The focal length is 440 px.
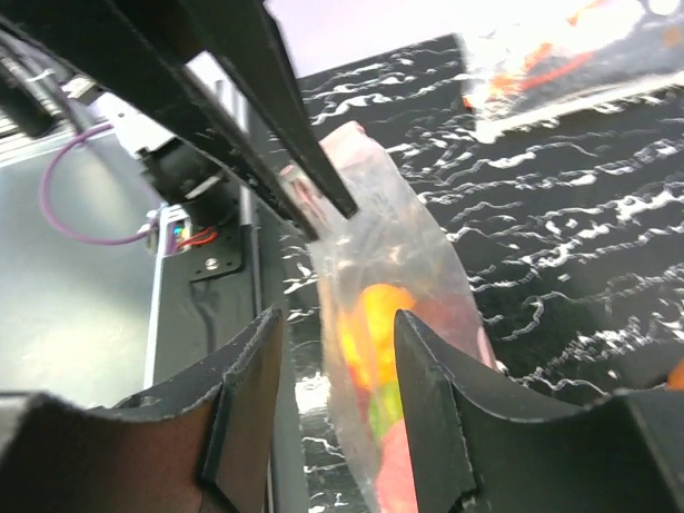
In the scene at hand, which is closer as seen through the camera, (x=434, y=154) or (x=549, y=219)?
(x=549, y=219)

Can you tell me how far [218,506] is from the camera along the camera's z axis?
7.4 centimetres

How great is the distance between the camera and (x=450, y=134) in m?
0.58

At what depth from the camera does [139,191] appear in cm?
64.8

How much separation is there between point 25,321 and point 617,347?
687mm

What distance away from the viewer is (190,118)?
11.1cm

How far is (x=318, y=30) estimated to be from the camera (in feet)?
2.32

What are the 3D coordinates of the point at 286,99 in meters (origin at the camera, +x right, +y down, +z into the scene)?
(-0.015, -0.042, 0.116)

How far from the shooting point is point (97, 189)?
67.3cm

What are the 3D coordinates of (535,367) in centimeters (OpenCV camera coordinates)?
(17.9, 10.3, 40.0)

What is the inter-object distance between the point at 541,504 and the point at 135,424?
0.151ft

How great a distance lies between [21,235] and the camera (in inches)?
25.77

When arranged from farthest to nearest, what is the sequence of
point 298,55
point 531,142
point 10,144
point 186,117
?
1. point 10,144
2. point 298,55
3. point 531,142
4. point 186,117

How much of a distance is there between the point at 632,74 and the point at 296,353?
0.53m

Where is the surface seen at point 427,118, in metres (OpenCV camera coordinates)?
(0.119, -0.191, 0.604)

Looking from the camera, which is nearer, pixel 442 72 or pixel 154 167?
pixel 154 167

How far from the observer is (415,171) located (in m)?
0.56

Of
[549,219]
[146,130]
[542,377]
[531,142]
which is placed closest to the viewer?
[542,377]

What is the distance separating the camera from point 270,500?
1.275 ft

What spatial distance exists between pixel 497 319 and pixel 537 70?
327 mm

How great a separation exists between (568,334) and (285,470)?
0.30m

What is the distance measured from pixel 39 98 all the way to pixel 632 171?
943 mm
